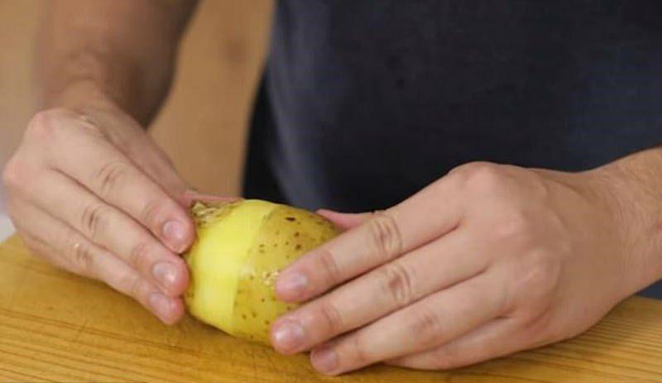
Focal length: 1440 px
The spot at pixel (335, 105) is how far from the peeled potato @ (247, 262)?
A) 87 cm
B) 46 cm
C) 25 cm
D) 163 cm
Answer:
C)
How much farther from the viewer is the spot at pixel (335, 105) than the peeled potato @ (247, 262)?
A) 23 cm
B) 38 cm
C) 14 cm
D) 8 cm
Answer:
A)
Is the spot at pixel (206, 214) more than 33 cm from where the picture was taken?
A) Yes
B) No
Answer:
A)
At what distance from the camera does the spot at pixel (107, 23) appear?
A) 82 cm
B) 44 cm
Answer:
A)
